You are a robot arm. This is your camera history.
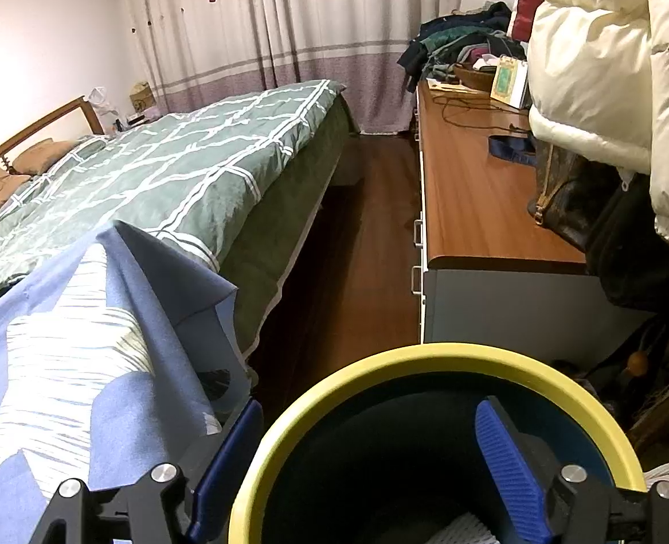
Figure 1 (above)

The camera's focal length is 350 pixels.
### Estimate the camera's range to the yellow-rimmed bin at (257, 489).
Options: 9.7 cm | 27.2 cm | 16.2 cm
16.2 cm

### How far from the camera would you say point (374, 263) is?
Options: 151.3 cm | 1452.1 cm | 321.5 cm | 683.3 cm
151.3 cm

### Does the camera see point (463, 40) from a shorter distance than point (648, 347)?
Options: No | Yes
No

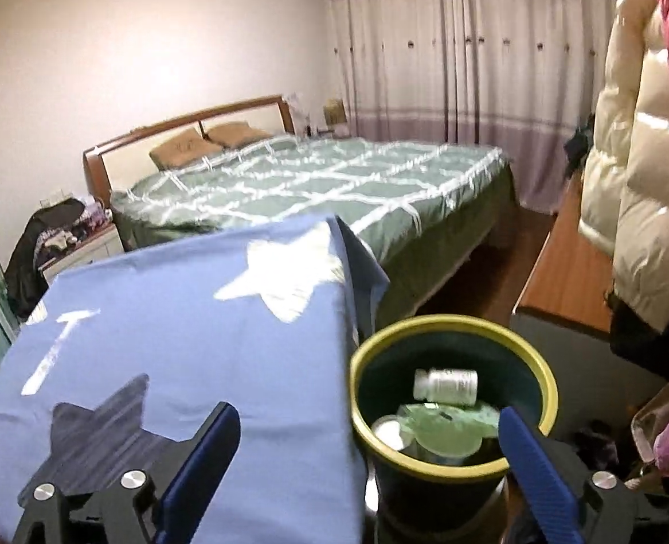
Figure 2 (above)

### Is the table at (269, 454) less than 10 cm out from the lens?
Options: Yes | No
No

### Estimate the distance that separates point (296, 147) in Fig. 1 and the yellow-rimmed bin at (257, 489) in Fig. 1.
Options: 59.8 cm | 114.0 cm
114.0 cm

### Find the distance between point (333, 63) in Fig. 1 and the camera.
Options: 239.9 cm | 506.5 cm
239.9 cm

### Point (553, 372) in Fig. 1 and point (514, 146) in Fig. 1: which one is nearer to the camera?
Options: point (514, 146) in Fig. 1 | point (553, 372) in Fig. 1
point (553, 372) in Fig. 1

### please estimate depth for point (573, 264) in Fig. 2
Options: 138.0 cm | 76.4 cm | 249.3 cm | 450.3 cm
76.4 cm

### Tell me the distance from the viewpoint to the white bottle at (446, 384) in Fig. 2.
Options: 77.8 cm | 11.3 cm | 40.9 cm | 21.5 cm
40.9 cm

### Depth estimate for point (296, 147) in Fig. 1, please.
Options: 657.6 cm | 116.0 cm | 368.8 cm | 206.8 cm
116.0 cm

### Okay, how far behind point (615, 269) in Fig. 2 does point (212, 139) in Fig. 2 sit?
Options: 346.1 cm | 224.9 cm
224.9 cm

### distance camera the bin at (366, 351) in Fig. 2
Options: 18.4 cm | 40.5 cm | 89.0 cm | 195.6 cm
40.5 cm

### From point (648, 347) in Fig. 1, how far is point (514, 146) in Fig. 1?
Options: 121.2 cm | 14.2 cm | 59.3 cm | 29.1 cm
59.3 cm

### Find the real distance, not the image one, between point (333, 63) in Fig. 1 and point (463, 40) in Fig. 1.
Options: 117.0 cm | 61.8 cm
117.0 cm

